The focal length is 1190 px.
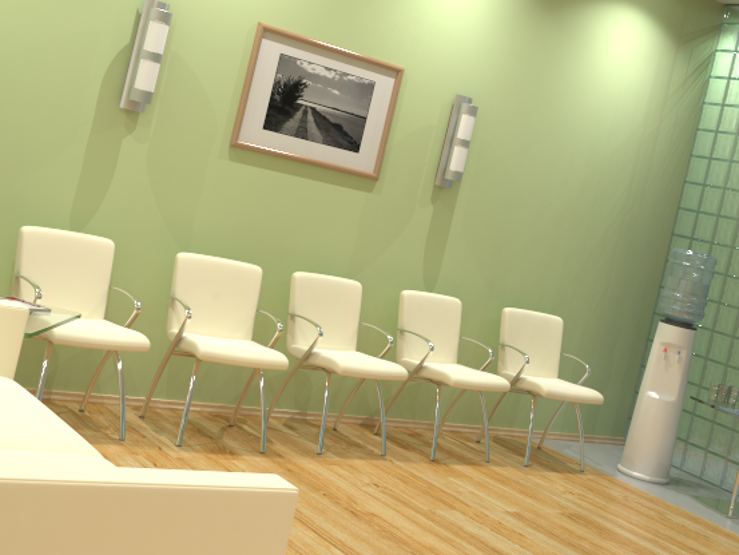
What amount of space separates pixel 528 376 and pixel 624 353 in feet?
4.15

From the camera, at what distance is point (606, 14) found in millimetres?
7868

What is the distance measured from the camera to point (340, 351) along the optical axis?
6923 mm

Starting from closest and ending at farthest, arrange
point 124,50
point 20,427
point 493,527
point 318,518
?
point 20,427 < point 318,518 < point 493,527 < point 124,50

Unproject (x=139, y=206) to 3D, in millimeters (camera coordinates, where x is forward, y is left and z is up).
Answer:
(6364, 1203, 378)

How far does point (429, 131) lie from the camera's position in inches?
286

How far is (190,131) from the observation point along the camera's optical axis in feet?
21.1

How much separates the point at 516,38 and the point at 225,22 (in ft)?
6.68

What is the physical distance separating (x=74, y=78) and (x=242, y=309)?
1486mm

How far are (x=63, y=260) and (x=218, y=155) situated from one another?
3.40ft

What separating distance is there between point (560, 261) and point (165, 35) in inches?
128

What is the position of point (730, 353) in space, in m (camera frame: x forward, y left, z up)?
(7.98, -2.47, -0.53)

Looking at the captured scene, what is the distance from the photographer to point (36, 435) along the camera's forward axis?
143 inches

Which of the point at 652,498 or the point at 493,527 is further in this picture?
the point at 652,498

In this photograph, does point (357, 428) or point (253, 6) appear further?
point (357, 428)

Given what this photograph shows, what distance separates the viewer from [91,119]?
6134 mm

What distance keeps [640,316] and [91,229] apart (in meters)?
4.18

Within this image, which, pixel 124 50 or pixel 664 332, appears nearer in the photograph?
pixel 124 50

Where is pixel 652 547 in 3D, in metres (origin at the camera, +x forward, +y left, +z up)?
(5.96, -1.43, -1.36)

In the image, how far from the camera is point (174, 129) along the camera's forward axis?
6.38 metres

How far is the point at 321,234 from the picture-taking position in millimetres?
6994

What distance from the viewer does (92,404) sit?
6.41 meters

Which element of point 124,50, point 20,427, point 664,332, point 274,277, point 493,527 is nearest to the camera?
point 20,427
